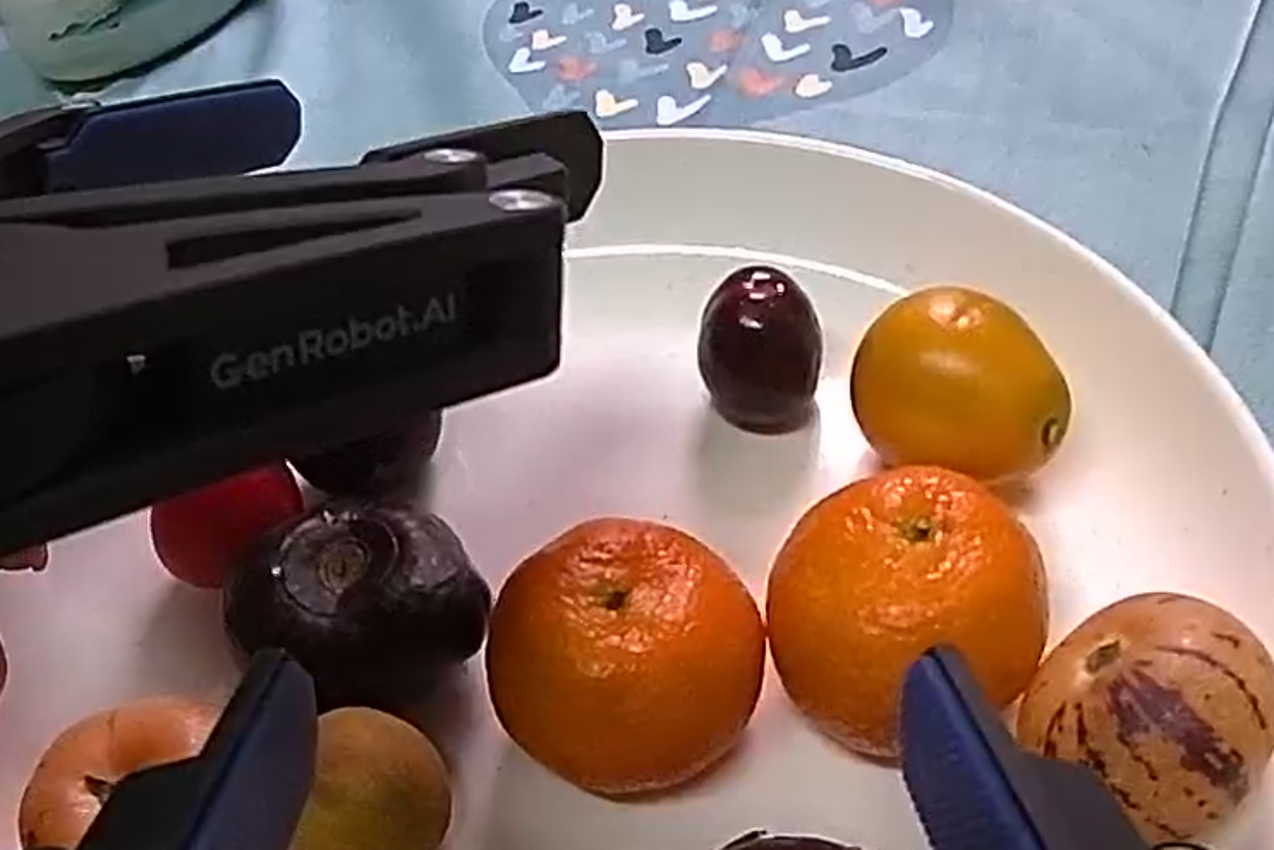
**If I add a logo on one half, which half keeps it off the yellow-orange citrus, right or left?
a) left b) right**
a)

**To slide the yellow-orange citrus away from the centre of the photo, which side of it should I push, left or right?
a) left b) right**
a)

